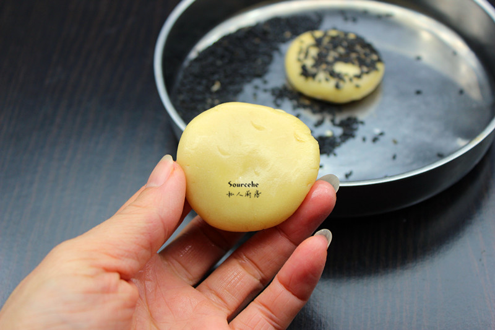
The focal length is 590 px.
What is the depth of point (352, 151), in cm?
35.6
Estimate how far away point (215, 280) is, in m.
0.282
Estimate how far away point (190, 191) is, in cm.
26.7
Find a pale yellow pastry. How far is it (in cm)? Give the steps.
Position in the image: (247, 165)
Opposite edges: (182, 168), (319, 163)
Apparent size = sqrt((319 - 182)**2 + (168 - 163)**2) = 137 px
Actual size ~ 6.2 cm
Distance = focal length * actual size / apparent size = 590 * 6.2 / 137 = 26.7 cm
